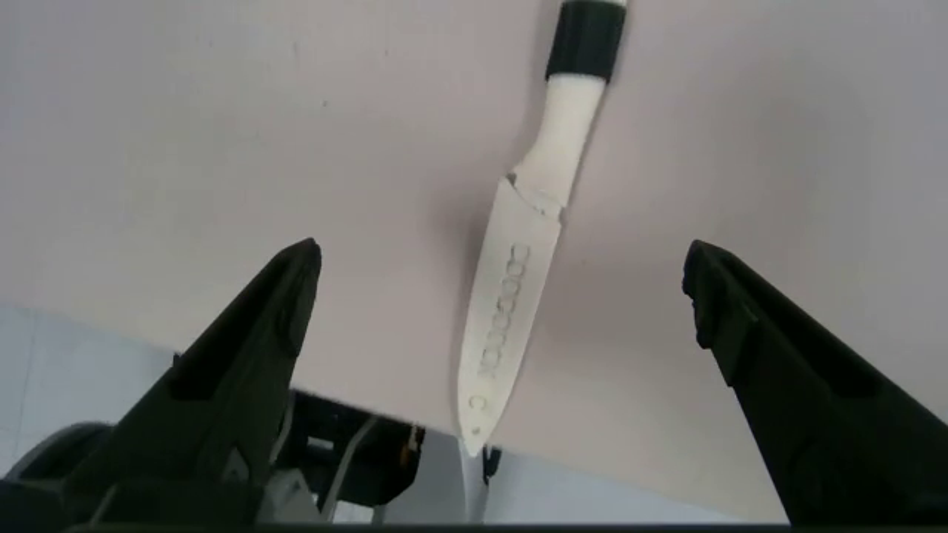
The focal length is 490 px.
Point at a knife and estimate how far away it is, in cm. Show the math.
Location: (531, 199)
Edges: (492, 210), (558, 231)
Apparent size = sqrt((558 - 492)^2 + (231 - 210)^2) = 69 px
Actual size: about 2.4 cm
Distance = focal length * actual size / apparent size = 490 * 2.4 / 69 = 17.0 cm
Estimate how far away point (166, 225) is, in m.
0.179
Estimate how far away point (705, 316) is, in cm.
11.1
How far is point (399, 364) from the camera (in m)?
0.187
